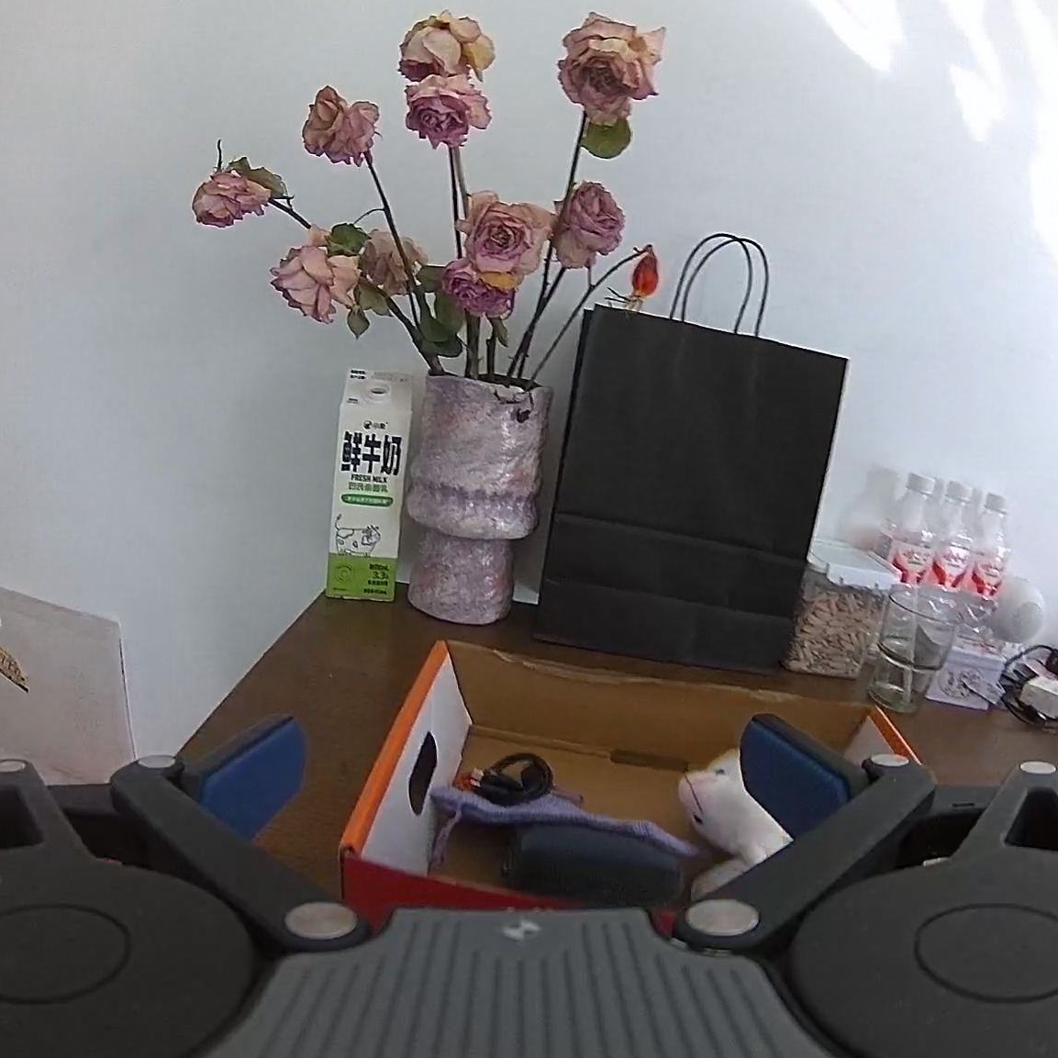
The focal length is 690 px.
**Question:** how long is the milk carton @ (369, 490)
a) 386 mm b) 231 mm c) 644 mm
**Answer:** b

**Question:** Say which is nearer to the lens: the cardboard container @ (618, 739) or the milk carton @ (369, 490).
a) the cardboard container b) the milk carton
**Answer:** a

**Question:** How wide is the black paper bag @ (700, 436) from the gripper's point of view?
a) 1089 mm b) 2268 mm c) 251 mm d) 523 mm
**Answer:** c

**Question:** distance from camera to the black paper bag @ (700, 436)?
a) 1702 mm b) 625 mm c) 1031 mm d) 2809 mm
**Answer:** b

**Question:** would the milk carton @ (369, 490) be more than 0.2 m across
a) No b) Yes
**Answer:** a

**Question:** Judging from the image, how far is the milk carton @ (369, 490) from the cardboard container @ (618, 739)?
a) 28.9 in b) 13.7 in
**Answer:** b

